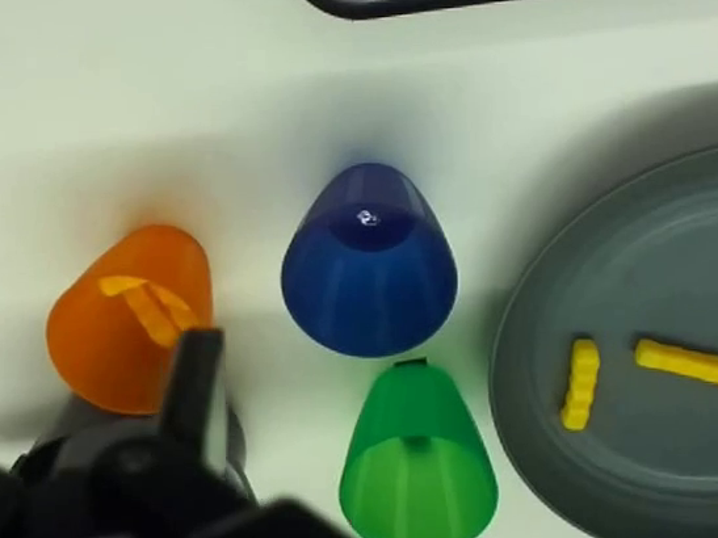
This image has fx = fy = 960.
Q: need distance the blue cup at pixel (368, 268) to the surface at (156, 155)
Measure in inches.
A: 4.8 in
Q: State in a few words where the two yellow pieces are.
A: on the grey plate
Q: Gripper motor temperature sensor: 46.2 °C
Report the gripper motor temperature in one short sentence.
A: The gripper motor temperature is 46.2 °C.
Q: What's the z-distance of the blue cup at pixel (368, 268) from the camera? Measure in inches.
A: 19.4 in
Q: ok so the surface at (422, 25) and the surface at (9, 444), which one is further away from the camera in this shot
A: the surface at (9, 444)
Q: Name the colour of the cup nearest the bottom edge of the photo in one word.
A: Green
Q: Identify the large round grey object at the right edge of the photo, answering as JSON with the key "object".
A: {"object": "plate"}
